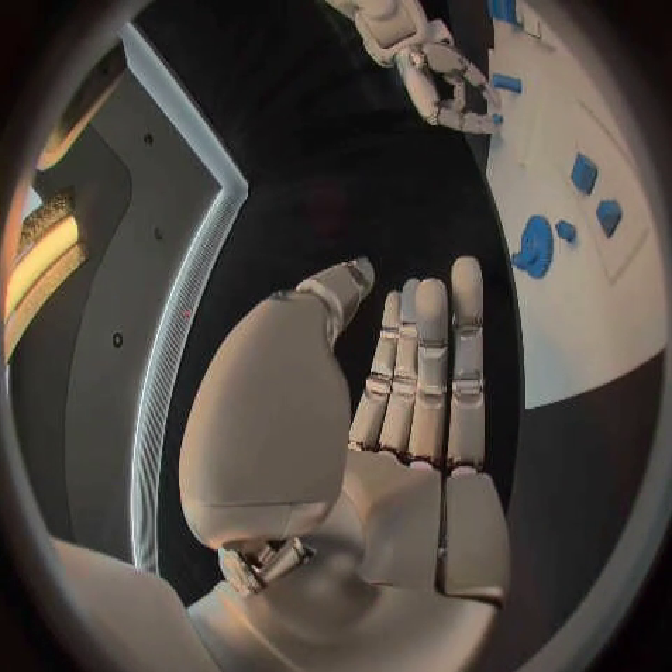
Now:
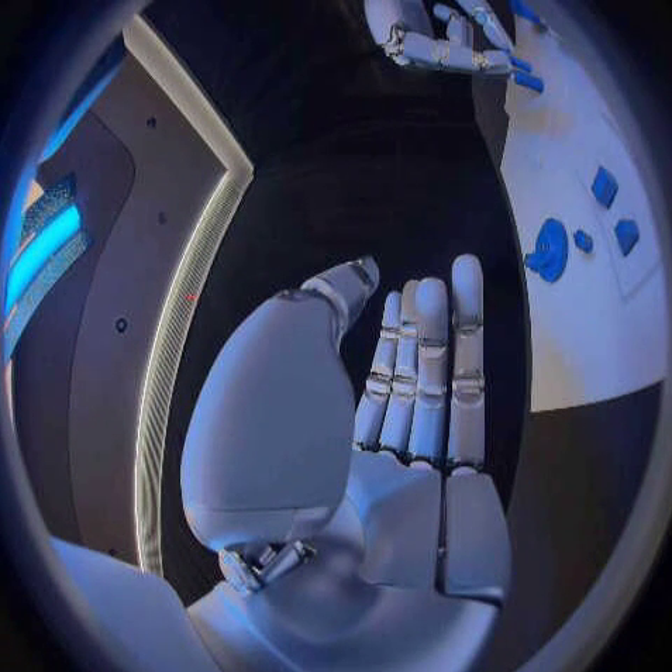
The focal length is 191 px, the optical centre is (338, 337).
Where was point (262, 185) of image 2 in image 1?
[257, 202]
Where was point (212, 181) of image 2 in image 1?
[207, 197]
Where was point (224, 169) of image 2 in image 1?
[219, 187]
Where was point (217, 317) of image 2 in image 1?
[214, 332]
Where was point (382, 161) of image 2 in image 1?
[373, 174]
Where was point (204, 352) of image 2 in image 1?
[201, 367]
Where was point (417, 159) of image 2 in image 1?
[406, 171]
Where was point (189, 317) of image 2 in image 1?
[186, 333]
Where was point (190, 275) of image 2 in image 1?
[187, 291]
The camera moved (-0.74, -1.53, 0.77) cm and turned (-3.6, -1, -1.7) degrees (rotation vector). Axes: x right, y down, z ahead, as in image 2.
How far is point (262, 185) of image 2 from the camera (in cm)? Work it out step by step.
Same point in image 1: (257, 202)
Lens distortion: too large to triangulate
Estimated depth ≈ 124.2 cm
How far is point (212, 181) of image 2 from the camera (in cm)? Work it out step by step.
Same point in image 1: (207, 197)
Lens distortion: too large to triangulate
Estimated depth ≈ 119.8 cm
